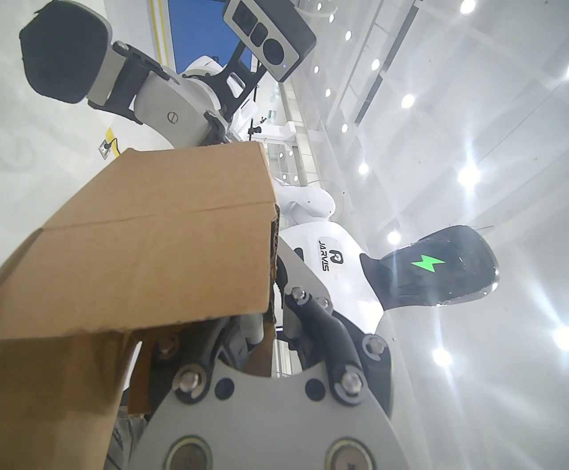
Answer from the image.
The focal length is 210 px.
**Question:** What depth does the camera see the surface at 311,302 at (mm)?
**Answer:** 86

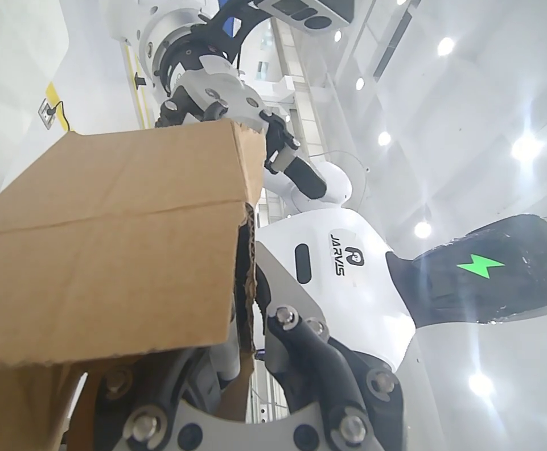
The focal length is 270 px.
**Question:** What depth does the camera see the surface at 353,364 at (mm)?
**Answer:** 78

